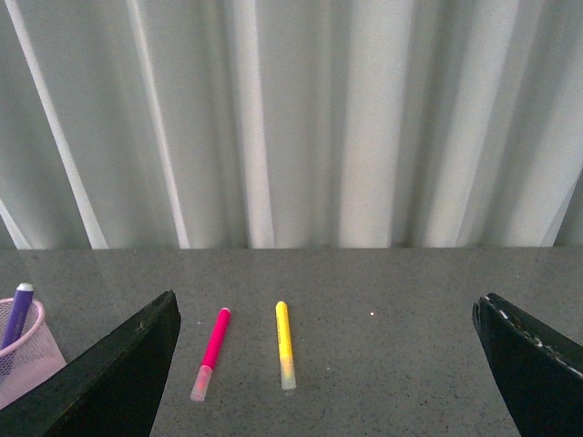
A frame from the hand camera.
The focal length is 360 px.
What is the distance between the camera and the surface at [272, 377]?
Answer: I'd say 41.4 centimetres.
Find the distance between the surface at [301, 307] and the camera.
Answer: Depth: 51.6 centimetres.
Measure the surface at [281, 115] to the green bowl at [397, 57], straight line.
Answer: I don't see the green bowl anywhere in the frame.
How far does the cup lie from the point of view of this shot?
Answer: I'd estimate 34.2 centimetres.
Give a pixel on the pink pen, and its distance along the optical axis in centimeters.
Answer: [212, 351], 43.6 centimetres
